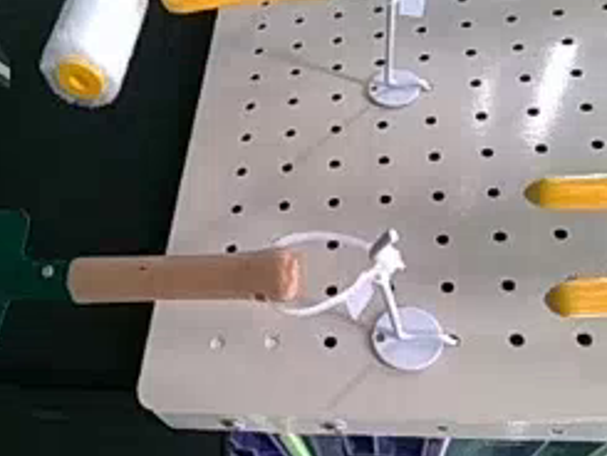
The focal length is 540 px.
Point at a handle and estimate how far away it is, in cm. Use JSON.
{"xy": [246, 276], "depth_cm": 18.7}
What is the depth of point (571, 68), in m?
0.323
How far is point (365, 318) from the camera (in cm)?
26.9
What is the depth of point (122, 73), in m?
0.303
